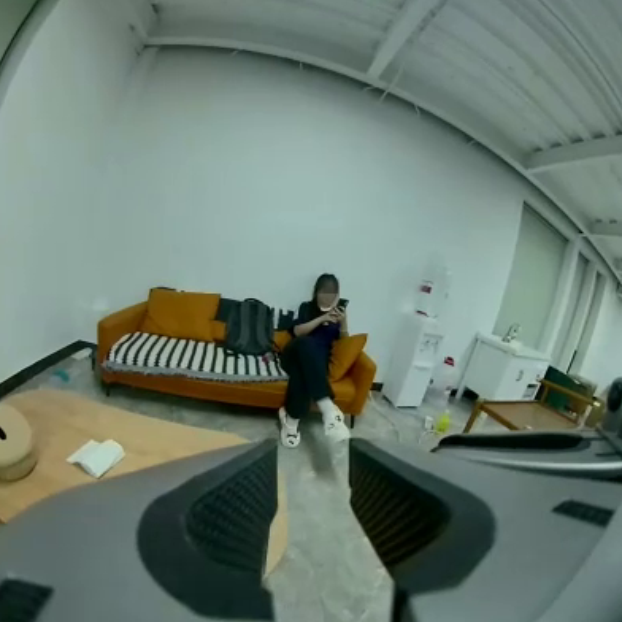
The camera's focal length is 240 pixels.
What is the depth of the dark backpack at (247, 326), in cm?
167.5
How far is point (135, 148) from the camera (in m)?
1.334
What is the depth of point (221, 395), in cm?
129.8
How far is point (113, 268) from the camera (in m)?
1.532
